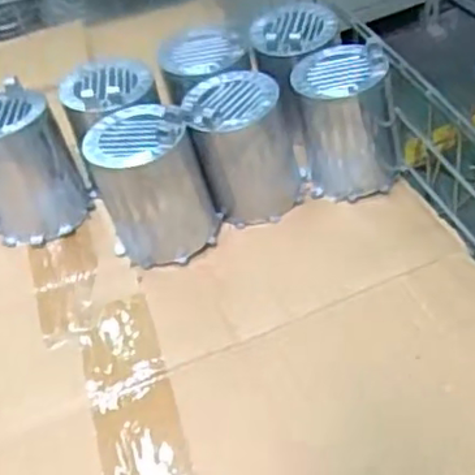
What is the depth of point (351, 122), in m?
0.634
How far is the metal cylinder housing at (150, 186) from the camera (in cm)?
64.4
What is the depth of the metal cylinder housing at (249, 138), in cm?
67.5
